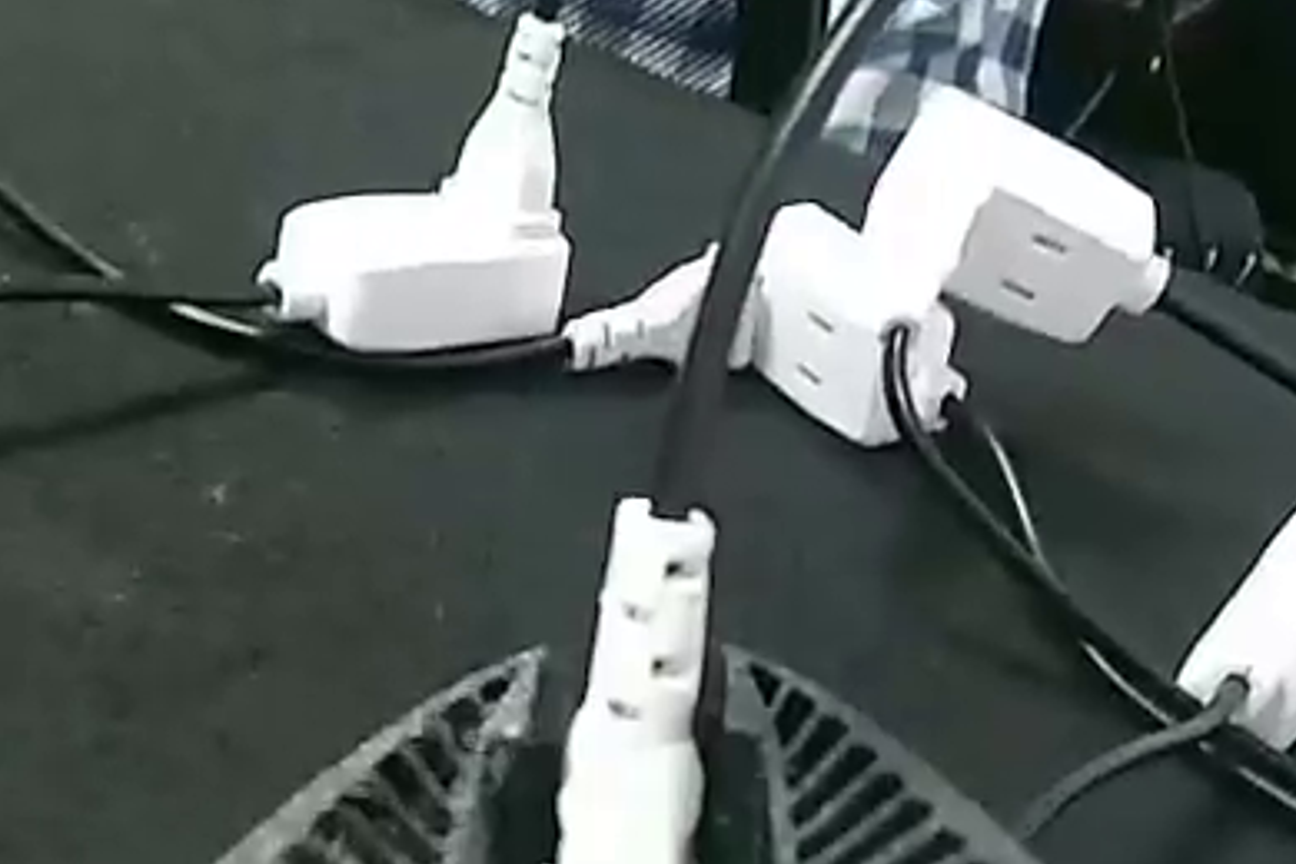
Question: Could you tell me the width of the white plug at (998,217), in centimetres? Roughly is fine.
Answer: About 3 centimeters.

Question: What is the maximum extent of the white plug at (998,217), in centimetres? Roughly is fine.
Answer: About 5 centimeters.

